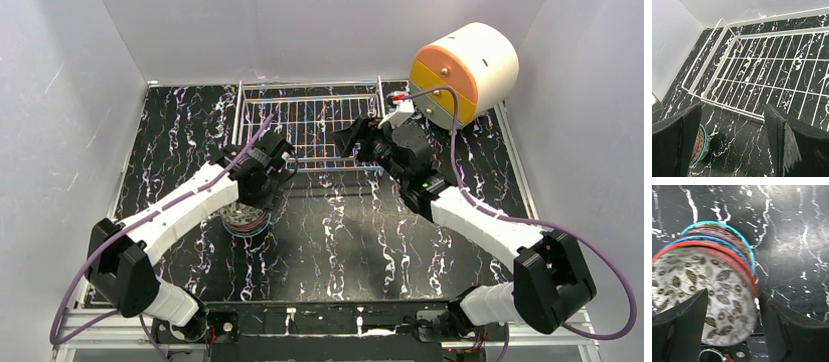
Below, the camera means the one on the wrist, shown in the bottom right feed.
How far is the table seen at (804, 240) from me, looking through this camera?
The depth is 23.3 cm.

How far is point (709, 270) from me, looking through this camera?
The depth is 13.6 cm.

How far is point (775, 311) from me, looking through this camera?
The depth is 9.0 cm.

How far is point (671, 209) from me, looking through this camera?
The depth is 23.8 cm.

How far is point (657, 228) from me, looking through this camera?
The depth is 25.5 cm.

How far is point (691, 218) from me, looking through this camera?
The depth is 24.1 cm.

